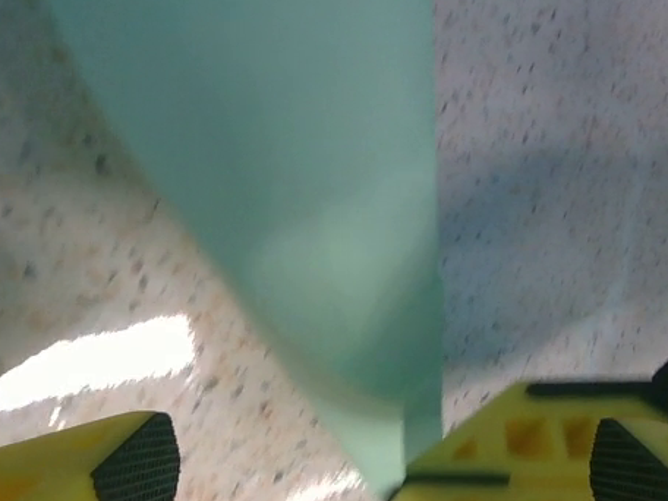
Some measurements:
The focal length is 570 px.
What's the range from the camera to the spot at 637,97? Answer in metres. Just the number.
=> 0.22
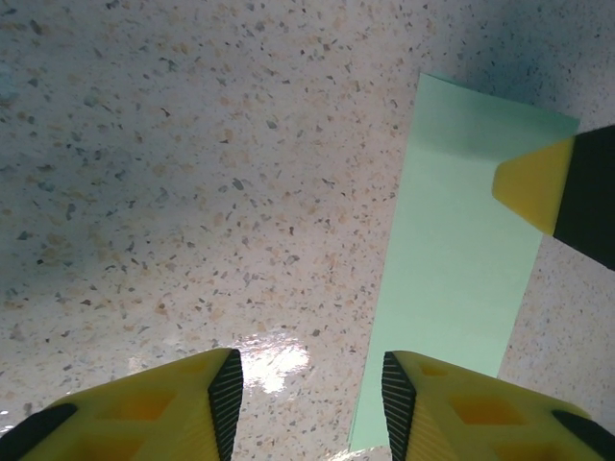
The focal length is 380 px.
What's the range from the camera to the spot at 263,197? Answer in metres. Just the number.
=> 0.15
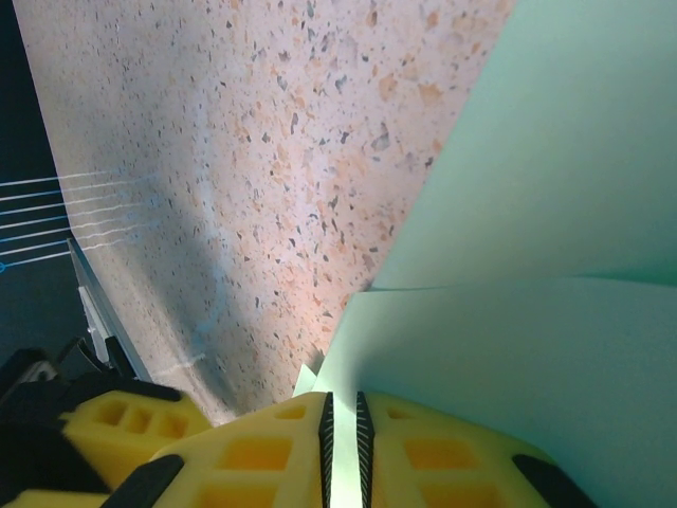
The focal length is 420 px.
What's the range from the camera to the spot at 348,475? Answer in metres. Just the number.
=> 0.11
